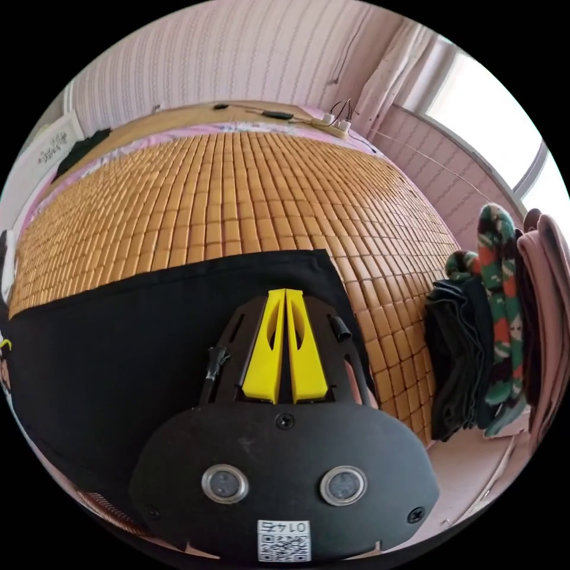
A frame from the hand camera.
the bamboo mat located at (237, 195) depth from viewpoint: 19.4cm
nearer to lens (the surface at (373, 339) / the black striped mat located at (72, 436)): Black striped mat not found
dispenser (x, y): Not found
